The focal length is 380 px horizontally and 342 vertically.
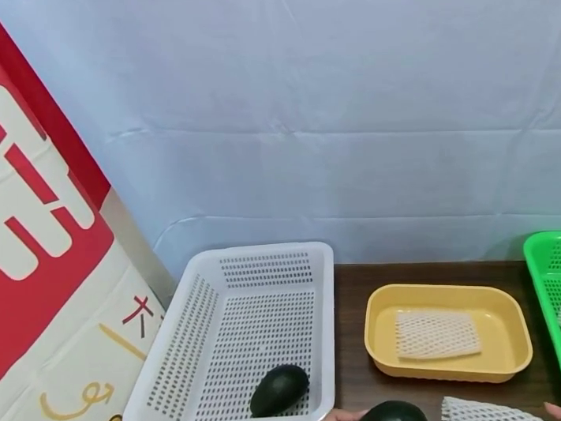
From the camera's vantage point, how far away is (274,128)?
0.576 metres

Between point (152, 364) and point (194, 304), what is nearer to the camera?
point (152, 364)

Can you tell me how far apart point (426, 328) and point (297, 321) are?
0.240 meters

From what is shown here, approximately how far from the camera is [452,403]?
41.1 cm

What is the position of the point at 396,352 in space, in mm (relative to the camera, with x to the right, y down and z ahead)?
(187, 258, 589)

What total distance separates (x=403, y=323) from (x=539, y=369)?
0.221m

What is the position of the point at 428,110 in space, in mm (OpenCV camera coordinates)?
(205, -156, 498)

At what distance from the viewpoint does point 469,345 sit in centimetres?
55.9

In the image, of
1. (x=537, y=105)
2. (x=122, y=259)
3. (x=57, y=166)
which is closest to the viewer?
(x=537, y=105)

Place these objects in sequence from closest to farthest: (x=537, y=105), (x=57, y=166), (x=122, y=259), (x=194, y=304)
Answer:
(x=537, y=105) < (x=57, y=166) < (x=122, y=259) < (x=194, y=304)

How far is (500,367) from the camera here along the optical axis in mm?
533

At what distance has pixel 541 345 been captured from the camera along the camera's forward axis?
546 mm

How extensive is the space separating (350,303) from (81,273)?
0.424m

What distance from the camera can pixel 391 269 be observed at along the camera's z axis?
28.70 inches

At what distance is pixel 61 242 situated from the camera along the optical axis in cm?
53.0

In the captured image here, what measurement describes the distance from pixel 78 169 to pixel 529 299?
29.76 inches

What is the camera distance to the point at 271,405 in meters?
0.553

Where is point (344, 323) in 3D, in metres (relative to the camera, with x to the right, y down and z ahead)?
(0.117, 0.228, 0.675)

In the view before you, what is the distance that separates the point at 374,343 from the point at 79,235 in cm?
46.9

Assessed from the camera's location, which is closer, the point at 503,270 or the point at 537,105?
the point at 537,105

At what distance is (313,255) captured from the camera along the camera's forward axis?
72.6cm

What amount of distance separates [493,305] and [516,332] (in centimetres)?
5.7
